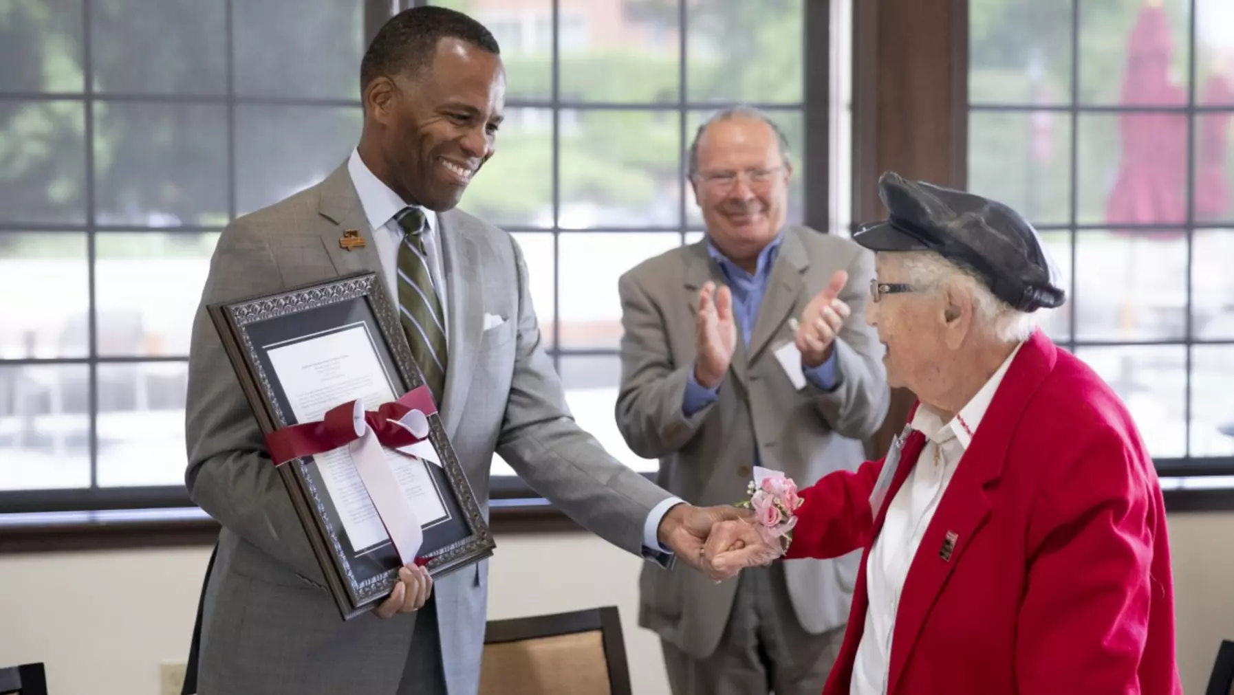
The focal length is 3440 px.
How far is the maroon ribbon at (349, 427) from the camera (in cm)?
429.5
